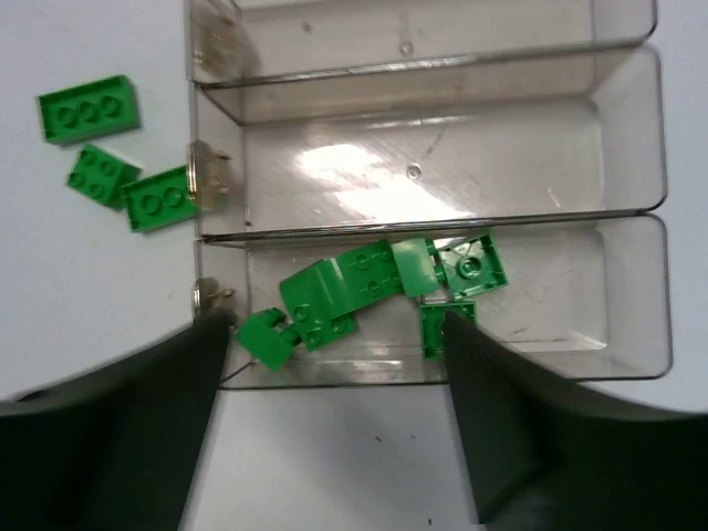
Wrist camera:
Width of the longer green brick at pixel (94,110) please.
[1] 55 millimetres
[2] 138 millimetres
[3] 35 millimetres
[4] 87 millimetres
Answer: 3
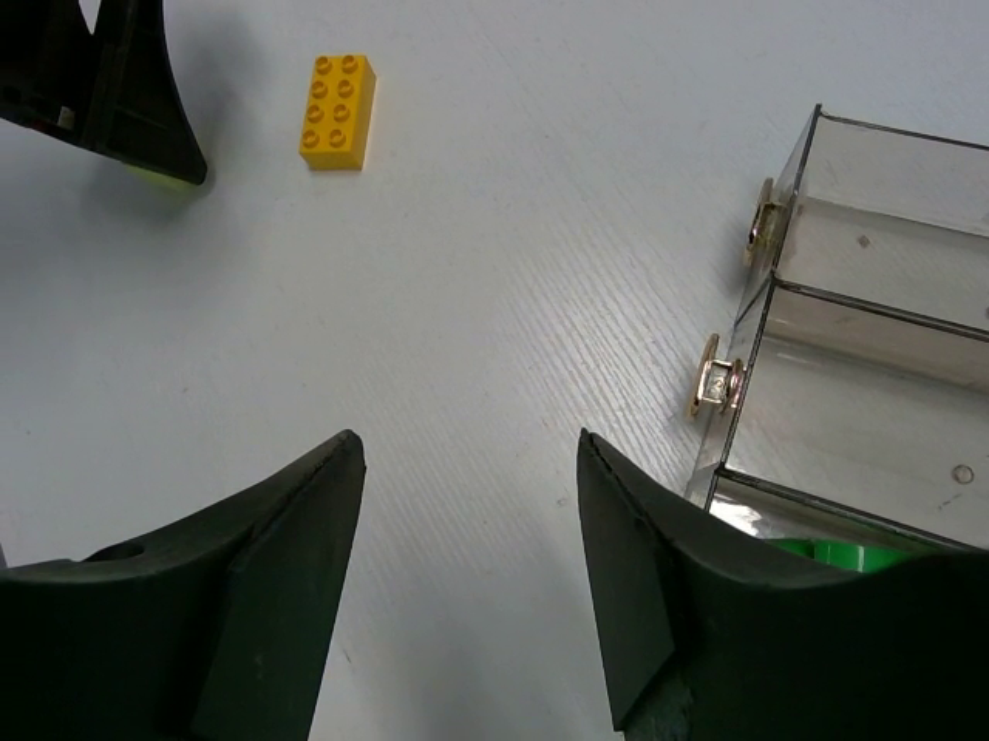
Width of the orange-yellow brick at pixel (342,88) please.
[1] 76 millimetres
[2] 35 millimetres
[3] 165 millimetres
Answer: 2
